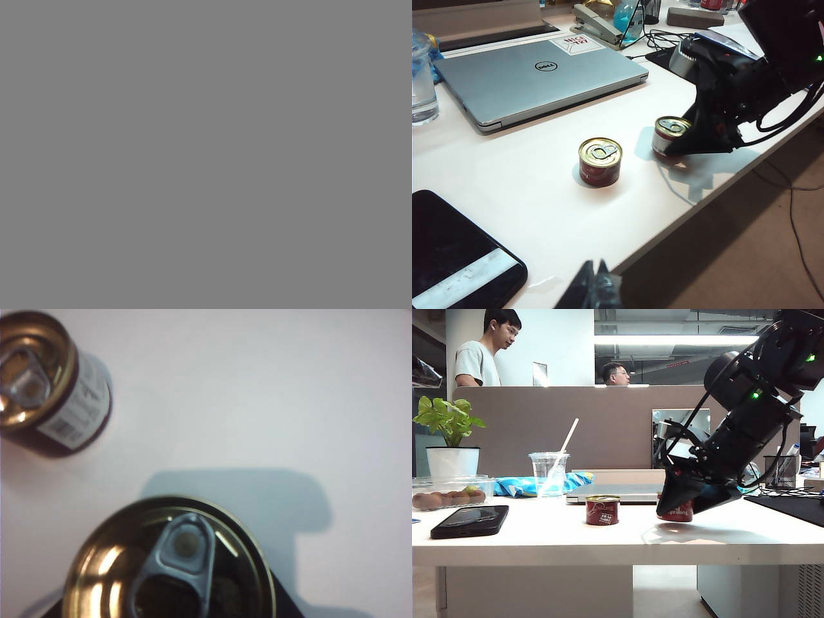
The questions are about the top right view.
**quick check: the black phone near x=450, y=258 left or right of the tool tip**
Left, no doubt.

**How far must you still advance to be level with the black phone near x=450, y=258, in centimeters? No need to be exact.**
Roughly 12 centimeters ahead of the tips.

